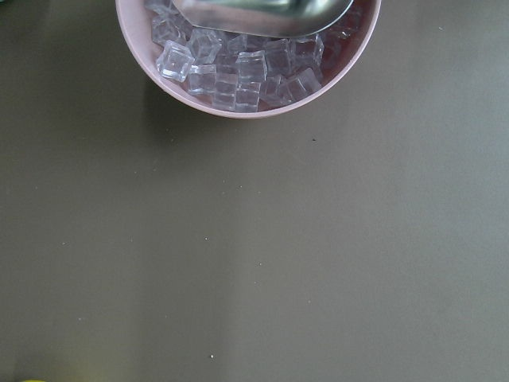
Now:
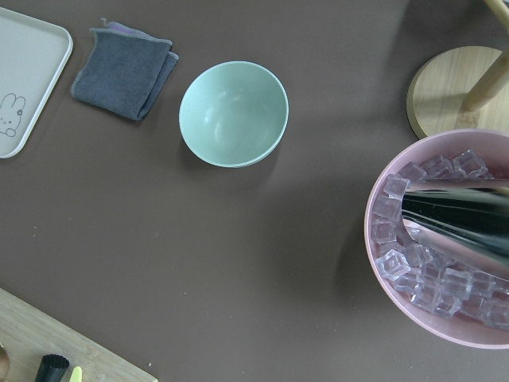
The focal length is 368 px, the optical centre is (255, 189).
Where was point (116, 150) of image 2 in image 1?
out of view
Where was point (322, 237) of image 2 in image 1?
[121, 71]
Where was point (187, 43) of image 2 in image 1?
out of view
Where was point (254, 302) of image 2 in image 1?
[60, 164]
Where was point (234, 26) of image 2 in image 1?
out of view
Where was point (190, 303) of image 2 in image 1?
out of view
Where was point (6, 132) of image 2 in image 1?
out of view
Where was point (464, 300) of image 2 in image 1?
[263, 84]
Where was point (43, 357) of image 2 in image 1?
out of view
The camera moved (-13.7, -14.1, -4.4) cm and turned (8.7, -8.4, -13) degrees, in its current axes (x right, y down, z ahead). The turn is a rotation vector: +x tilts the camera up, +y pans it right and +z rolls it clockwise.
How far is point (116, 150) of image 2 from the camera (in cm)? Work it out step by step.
Match in image 1: out of view, so can't triangulate
Estimated depth ≈ 52.1 cm
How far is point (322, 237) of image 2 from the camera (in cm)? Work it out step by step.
Match in image 1: (121, 71)
Lens distortion: small
Corrected for the turn = (121, 71) rotated by (-8.7, 8.4, 13) degrees = (204, 114)
Parallax in y = 114 - 237 = -123 px
Pixels from centre = 114 - 189 = -75 px
Depth = (focal length × move down - pixels from centre × move ahead) / parallax = (368 × (-14.1) - (-75) × (-4.4)) / (-123) = (-5188.8 - 330) / (-123) = -5518.8 / (-123) = 44.9 cm
